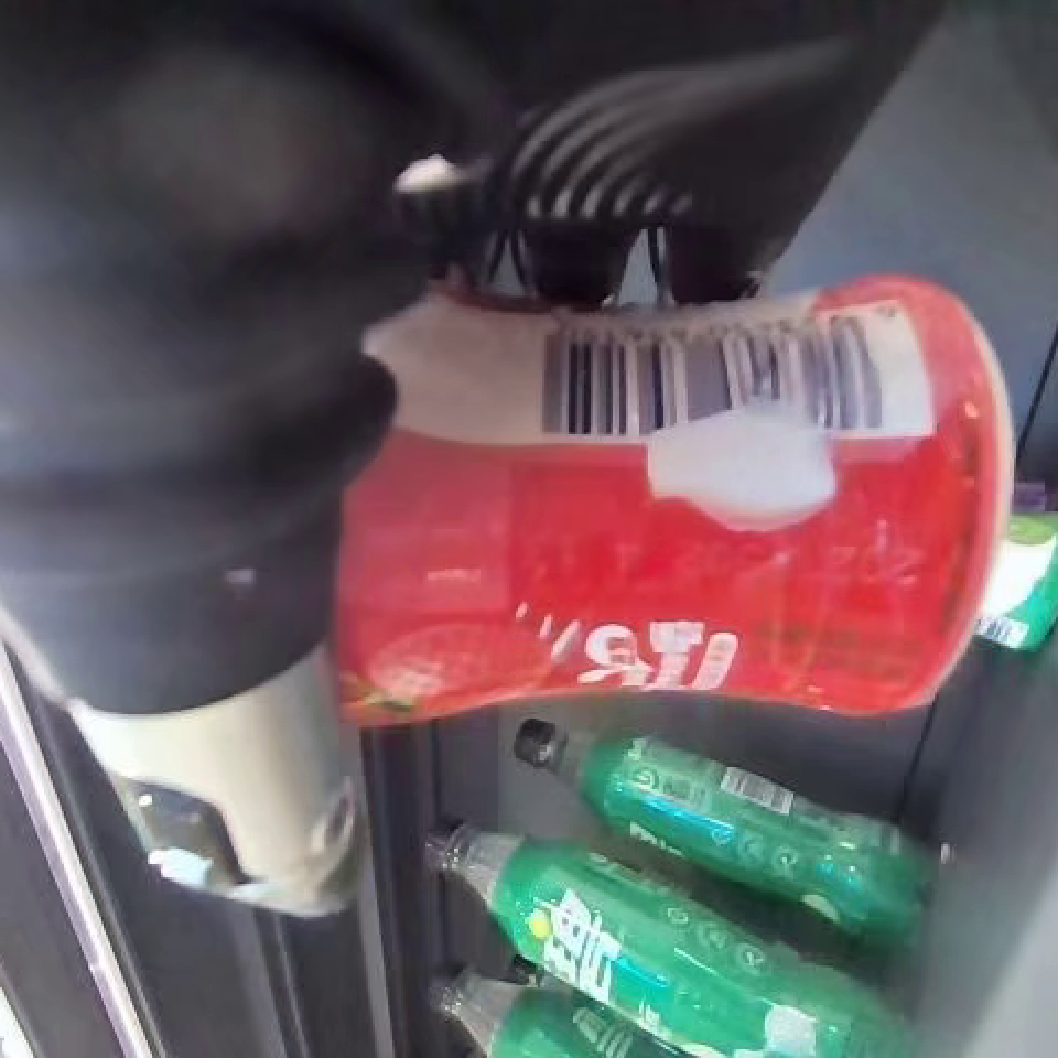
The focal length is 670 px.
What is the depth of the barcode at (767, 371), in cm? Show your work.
Physical span ≈ 4.1 cm
Edge pixels: (544, 375), (919, 369)
Span in the image = √((919 - 544)² + (375 - 369)²) = 375 px
Depth = focal length × physical span / span in the image = 670 × 4.1 / 375 = 7.3 cm
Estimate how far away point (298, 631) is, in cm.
6.3
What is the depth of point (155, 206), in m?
0.038
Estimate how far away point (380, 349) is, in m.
0.078
